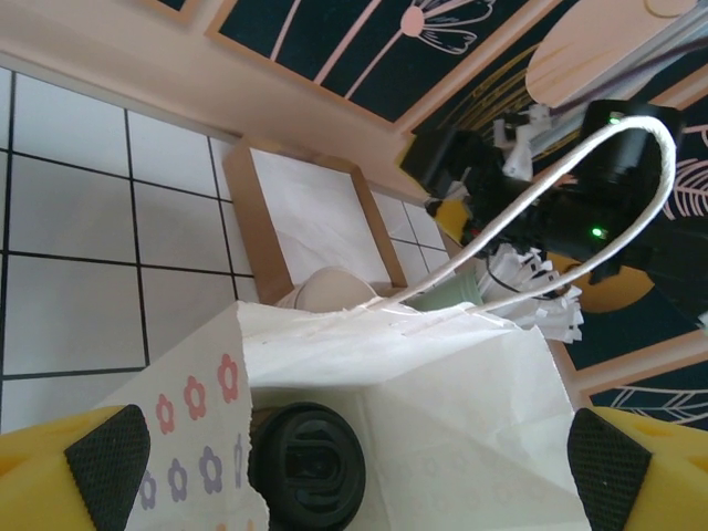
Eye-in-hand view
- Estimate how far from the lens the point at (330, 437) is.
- The range from the camera to the point at (330, 437) is 12.0 inches.
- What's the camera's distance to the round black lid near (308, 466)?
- The depth of the round black lid near (308, 466) is 11.3 inches.
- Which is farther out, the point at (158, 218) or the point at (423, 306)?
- In this photo, of the point at (158, 218) and the point at (423, 306), the more distant one is the point at (423, 306).
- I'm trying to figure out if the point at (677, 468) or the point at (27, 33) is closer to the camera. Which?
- Looking at the point at (677, 468) and the point at (27, 33), the camera sits closer to the point at (677, 468).
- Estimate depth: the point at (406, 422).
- The camera is separated from the point at (406, 422) by 13.0 inches.
